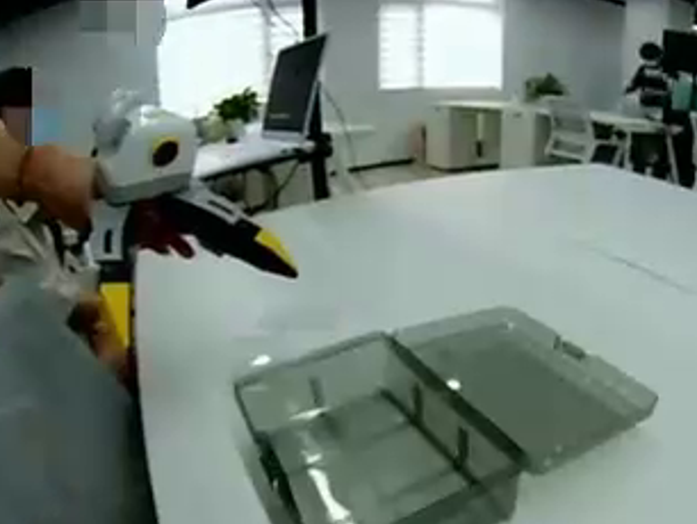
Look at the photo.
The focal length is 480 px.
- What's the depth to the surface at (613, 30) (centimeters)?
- 566.1 cm
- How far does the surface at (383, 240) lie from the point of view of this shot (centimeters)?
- 69.3 cm
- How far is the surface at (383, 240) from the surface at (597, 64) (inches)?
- 261.9 in
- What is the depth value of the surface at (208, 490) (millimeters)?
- 283 mm
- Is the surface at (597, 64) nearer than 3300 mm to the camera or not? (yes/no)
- No
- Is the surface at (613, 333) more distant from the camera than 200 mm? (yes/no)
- Yes
